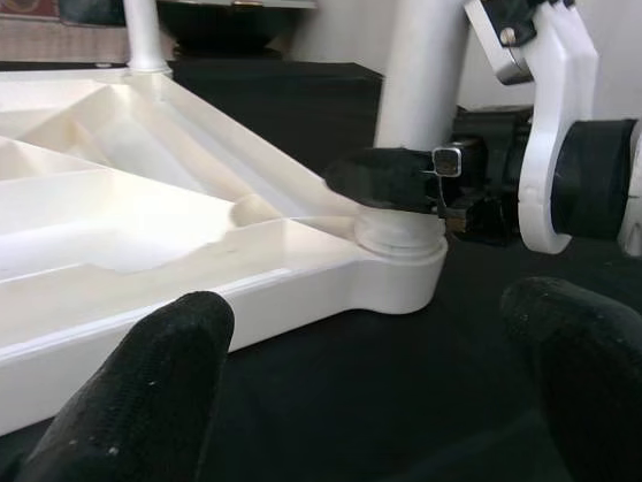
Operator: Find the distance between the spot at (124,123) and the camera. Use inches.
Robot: 19 inches.
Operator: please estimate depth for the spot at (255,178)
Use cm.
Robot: 34 centimeters.
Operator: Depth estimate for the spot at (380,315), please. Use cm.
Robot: 28 centimeters.
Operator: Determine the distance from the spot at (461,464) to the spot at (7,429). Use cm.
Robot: 18 centimeters.
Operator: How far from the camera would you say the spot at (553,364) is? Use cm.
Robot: 8 centimeters.
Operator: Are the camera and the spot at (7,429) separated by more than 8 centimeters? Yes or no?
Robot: Yes.
